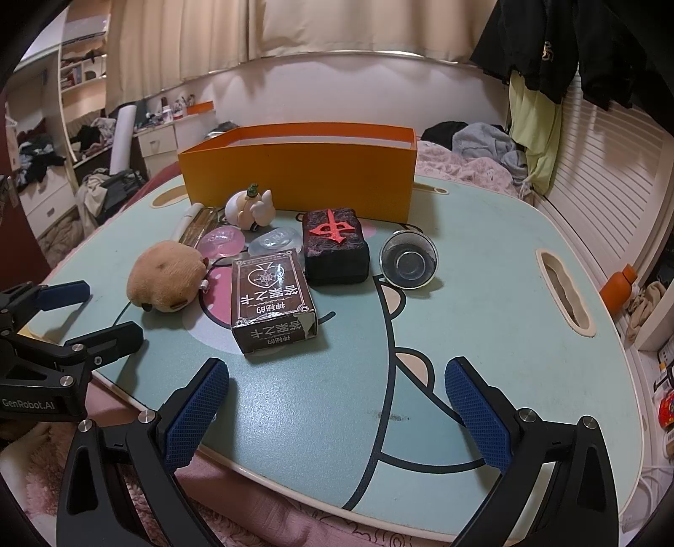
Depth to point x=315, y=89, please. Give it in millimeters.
1205 mm

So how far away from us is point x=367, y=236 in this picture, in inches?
7.9 in

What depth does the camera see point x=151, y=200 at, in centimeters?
30.0 cm

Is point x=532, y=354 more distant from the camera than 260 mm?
No

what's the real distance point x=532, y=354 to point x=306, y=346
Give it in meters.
0.130 m

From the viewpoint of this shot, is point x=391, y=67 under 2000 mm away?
Yes

